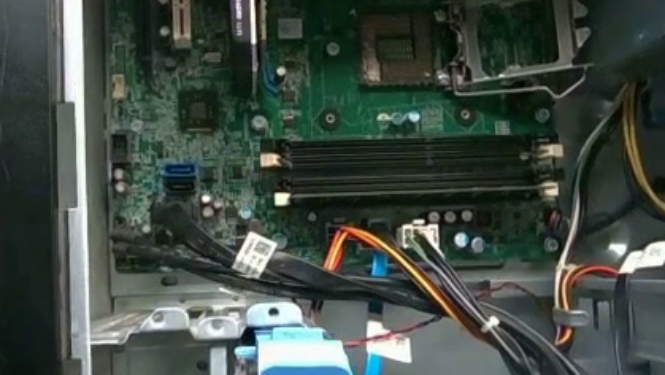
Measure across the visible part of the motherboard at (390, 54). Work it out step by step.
Actual span ≈ 24.8 cm
Opposite edges: (110, 54), (573, 54)
Span in the image = 573 - 110 = 463 px
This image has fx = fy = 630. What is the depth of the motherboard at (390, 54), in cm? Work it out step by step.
Depth = focal length * actual span / span in the image = 630 * 24.8 / 463 = 33.7 cm
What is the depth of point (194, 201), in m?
0.34
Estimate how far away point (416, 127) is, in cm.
34.9
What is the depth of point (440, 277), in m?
0.30
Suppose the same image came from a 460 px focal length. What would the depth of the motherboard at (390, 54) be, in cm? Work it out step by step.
Depth = focal length * actual span / span in the image = 460 * 24.8 / 463 = 24.6 cm
